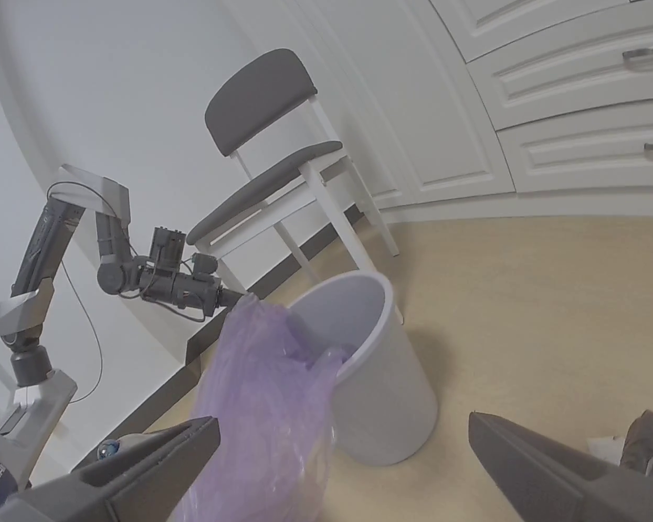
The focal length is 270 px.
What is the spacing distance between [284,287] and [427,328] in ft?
2.93

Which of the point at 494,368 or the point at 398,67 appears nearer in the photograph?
the point at 494,368

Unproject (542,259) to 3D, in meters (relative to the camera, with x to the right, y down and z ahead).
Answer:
(0.485, -0.011, 0.510)

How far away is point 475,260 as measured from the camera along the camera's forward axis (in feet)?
2.16

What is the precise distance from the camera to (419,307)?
636 mm

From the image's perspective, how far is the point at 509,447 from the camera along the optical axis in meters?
0.06

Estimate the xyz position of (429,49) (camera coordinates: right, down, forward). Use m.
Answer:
(0.256, -0.550, 0.577)

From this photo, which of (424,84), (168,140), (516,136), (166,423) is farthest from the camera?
(168,140)

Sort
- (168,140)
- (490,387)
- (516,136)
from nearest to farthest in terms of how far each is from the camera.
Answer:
(490,387) → (516,136) → (168,140)

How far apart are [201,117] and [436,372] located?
138.4 centimetres

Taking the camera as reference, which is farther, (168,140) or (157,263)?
(168,140)

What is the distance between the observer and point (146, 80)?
1.02 meters

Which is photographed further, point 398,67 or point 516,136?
point 398,67

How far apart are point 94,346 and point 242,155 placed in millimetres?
1046

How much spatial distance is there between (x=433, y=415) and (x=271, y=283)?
1.14 metres

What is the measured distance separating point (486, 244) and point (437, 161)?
1.023ft

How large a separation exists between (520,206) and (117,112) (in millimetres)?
1633

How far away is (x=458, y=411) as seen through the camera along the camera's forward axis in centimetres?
35.8

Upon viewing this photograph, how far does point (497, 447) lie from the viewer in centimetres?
6.4

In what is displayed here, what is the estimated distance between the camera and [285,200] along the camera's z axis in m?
0.55

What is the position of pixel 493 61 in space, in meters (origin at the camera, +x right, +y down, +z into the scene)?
(0.367, -0.461, 0.478)

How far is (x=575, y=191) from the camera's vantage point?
0.51 metres

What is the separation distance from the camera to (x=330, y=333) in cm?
46.8
